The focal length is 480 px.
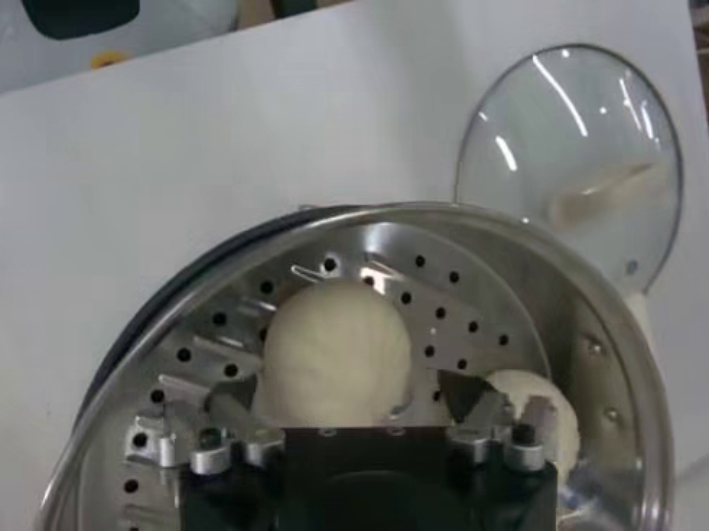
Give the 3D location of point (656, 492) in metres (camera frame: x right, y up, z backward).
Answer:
(0.158, -0.119, -0.254)

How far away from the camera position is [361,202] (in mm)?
418

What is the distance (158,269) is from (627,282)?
1.563ft

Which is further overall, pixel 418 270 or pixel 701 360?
pixel 701 360

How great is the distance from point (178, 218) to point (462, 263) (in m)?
0.220

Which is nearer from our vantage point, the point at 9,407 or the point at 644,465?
the point at 644,465

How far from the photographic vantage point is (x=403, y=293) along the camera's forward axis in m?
0.274

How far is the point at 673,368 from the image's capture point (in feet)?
1.852

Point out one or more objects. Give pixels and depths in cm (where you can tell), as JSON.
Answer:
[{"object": "perforated steel tray", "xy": [498, 325], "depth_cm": 29.1}, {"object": "baozi", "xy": [338, 349]}]

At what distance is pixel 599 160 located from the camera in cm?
50.7

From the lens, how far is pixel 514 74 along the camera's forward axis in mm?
466

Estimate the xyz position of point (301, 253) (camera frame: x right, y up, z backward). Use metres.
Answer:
(-0.028, 0.006, -0.244)

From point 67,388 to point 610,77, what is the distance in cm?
58.2

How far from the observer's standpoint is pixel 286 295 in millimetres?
243

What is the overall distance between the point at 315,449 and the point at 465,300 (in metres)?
0.155

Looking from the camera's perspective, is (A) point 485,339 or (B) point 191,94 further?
(B) point 191,94

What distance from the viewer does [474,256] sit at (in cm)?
27.8

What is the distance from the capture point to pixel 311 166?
40.0cm
